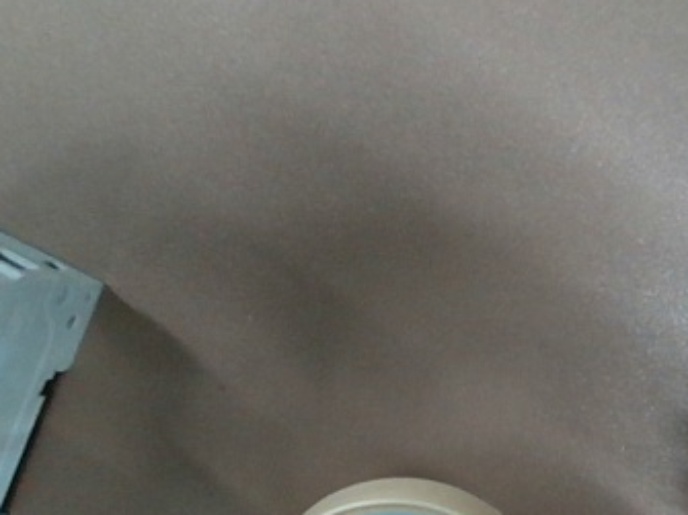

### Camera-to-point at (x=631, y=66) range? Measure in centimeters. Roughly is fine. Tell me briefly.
About 15 cm from the camera.

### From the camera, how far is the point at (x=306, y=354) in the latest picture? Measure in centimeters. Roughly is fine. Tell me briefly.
16 cm from the camera.

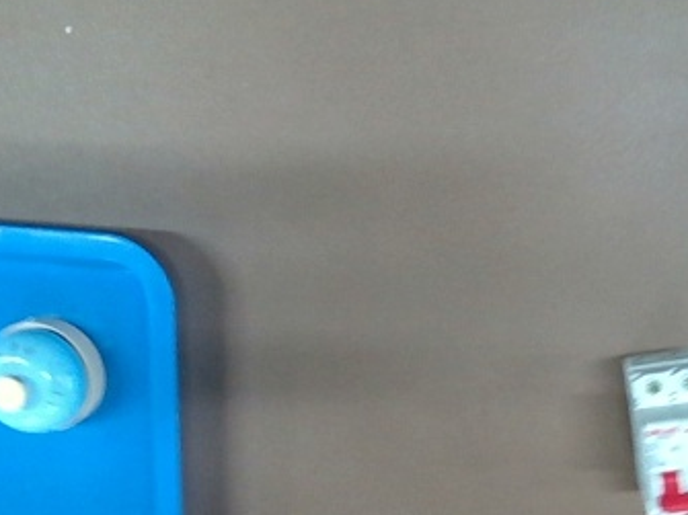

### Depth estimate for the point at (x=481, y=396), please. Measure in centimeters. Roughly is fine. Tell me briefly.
Around 43 cm.

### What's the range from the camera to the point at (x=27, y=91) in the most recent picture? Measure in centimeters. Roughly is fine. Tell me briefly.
Estimated at 46 cm.

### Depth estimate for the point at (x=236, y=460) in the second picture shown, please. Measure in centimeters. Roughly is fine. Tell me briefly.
About 47 cm.

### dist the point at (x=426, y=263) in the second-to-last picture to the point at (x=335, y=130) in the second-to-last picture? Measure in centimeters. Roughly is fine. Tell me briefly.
Straight line: 3 cm.

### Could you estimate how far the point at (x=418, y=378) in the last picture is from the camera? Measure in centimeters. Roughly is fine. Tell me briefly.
Roughly 43 cm.

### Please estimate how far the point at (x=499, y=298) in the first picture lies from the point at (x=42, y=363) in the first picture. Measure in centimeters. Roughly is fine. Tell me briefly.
Roughly 9 cm.

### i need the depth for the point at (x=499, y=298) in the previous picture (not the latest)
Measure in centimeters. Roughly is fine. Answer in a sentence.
I'd estimate 15 cm.

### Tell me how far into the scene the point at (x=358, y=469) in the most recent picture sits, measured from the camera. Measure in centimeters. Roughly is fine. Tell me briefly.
Estimated at 45 cm.

